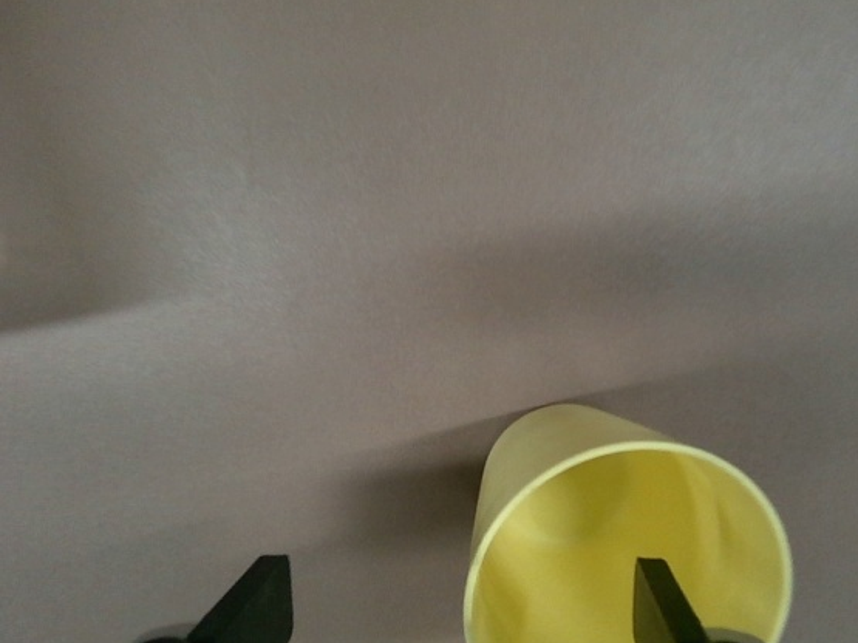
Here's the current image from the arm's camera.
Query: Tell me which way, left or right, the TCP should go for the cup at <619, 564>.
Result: right
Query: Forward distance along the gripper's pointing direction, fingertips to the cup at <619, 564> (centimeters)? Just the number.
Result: 3.9
